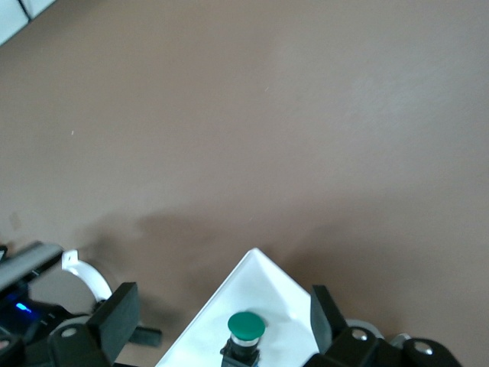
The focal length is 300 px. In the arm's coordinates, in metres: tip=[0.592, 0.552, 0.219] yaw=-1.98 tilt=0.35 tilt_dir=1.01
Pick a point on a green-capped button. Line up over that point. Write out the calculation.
Green-capped button: at (247, 325)
Where the gripper would land: (296, 221)
Gap right in the picture ≈ -0.037 m
Gap up in the picture ≈ -0.098 m
Picture right, in the arm's axes = (cos(yaw), sin(yaw)) = (cos(-1.98), sin(-1.98)) = (-0.398, -0.917)
Picture up, in the arm's axes = (-sin(yaw), cos(yaw)) = (0.917, -0.398)
Move = gap right × picture right + gap up × picture up = -0.037 × (-0.398, -0.917) + (-0.098) × (0.917, -0.398) = (-0.075, 0.073) m
Goal = tip + move = (0.592, 0.552) + (-0.075, 0.073) = (0.517, 0.625) m
Length of the move = √((-0.075)² + 0.073²) = 0.105 m
Already lined up (within 0.02 m)? 0.105 ≥ 0.02, so no
